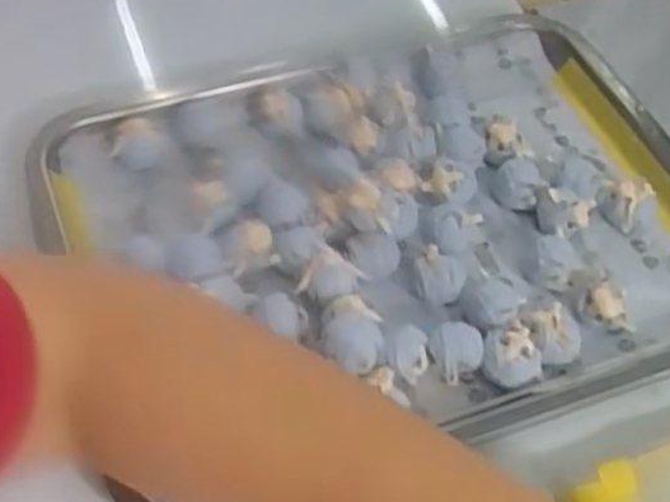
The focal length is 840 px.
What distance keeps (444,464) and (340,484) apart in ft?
0.107

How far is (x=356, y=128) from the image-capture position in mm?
480

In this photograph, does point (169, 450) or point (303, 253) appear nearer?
point (169, 450)

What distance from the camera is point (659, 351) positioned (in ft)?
1.341

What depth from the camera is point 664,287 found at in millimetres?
459

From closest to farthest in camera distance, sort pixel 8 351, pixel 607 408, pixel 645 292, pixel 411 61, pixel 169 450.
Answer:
1. pixel 8 351
2. pixel 169 450
3. pixel 607 408
4. pixel 645 292
5. pixel 411 61

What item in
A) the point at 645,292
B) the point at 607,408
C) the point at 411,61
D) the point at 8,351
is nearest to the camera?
the point at 8,351

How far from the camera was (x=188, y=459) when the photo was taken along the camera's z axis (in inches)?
10.67

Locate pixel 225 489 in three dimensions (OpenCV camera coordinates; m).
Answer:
(-0.036, 0.078, 0.271)

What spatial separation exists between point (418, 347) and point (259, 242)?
9.7cm

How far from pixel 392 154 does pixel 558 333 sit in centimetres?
13.6

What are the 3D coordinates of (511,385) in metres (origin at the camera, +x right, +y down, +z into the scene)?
(0.084, 0.064, 0.399)

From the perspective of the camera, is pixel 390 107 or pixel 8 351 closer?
pixel 8 351

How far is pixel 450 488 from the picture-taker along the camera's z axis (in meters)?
0.252

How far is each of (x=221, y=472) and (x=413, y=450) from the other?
2.46 inches

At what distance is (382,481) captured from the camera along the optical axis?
0.254 m

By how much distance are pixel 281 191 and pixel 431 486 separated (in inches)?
8.88

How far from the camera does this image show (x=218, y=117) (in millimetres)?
489

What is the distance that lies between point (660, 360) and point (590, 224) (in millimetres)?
98

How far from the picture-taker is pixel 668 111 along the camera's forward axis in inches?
21.64

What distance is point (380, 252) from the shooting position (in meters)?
0.431

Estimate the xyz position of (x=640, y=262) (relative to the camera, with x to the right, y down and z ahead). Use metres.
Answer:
(0.167, 0.006, 0.467)
